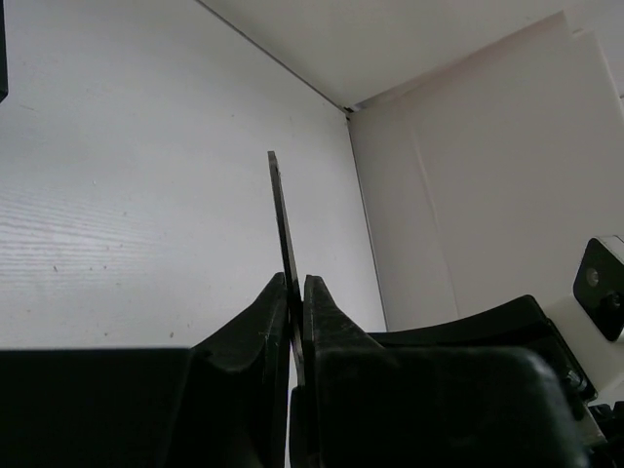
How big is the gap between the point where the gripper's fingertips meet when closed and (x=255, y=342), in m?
0.068

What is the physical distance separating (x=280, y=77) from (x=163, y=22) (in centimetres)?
26.8

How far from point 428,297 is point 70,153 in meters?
0.767

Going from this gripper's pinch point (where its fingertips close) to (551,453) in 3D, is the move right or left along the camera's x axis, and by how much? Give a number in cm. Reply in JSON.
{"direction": "right", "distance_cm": 2.4}

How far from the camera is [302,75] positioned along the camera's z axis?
82.0 cm

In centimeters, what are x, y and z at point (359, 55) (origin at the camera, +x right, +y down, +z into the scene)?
(9.3, -38.2, 78.6)

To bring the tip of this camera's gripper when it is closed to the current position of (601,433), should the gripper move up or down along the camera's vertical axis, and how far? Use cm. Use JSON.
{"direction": "down", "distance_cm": 6.7}

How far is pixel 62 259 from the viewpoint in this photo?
331 millimetres

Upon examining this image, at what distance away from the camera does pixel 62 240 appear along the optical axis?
335 millimetres

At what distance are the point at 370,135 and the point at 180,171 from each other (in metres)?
0.672

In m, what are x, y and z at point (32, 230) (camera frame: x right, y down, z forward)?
(-0.237, -0.007, 0.316)

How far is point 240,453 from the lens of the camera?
6.1 cm

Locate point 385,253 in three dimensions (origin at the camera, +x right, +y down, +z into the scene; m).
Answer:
(0.178, 0.036, 0.959)

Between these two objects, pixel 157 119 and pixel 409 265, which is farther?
pixel 409 265

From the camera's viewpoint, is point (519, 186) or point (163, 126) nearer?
point (163, 126)

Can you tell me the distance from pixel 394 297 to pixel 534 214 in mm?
360

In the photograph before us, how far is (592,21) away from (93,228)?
38.30 inches

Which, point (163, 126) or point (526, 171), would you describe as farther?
point (526, 171)

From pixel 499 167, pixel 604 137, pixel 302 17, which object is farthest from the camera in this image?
pixel 499 167

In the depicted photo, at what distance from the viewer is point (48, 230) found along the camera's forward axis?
0.326 meters

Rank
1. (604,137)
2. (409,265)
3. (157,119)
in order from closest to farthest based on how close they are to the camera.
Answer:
(157,119) → (604,137) → (409,265)

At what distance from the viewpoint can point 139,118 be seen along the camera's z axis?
1.426 ft

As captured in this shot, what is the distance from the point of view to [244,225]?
545 mm

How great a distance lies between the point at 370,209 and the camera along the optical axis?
0.993 metres

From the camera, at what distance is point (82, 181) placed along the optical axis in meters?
0.362

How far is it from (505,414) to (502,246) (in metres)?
0.886

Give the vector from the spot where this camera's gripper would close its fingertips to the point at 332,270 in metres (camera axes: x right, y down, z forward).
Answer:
(0.041, 0.043, 0.580)
